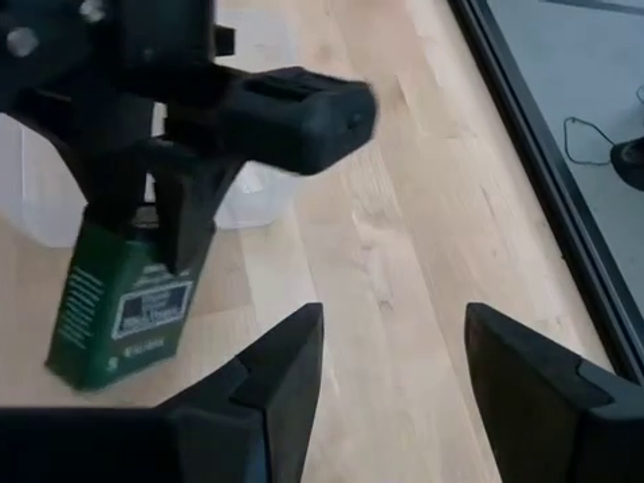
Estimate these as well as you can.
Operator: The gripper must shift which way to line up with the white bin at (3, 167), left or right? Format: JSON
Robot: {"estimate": "left"}
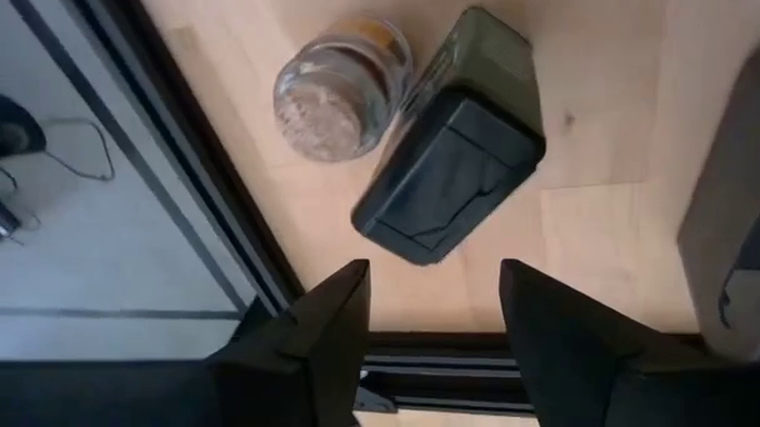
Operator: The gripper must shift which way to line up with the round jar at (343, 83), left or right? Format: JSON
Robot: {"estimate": "left"}
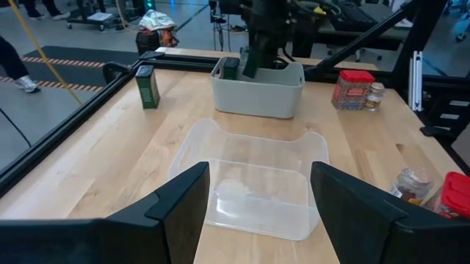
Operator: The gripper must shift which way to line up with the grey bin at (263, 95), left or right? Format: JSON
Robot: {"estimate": "right"}
